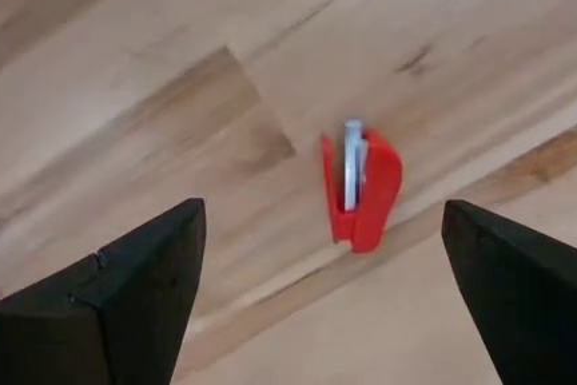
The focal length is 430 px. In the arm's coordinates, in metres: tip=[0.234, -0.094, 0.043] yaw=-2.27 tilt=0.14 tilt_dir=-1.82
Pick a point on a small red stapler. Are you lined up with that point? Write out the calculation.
Small red stapler: pixel (367, 193)
Where the gripper would land: (295, 165)
Offset right in the picture ~ 0.022 m
Offset up in the picture ~ -0.005 m
Picture right, in the arm's axes = (cos(yaw), sin(yaw)) = (cos(-2.27), sin(-2.27)) = (-0.644, -0.765)
Picture up, in the arm's axes = (-sin(yaw), cos(yaw)) = (0.765, -0.644)
Move = offset right * picture right + offset up * picture up = 0.022 * (-0.644, -0.765) + (-0.005) * (0.765, -0.644) = (-0.018, -0.014) m
Goal = tip + move = (0.234, -0.094) + (-0.018, -0.014) = (0.216, -0.108) m
Length of the move = sqrt((-0.018)**2 + (-0.014)**2) = 0.023 m
Lined up (within 0.02 m)? 0.023 >= 0.02, so no
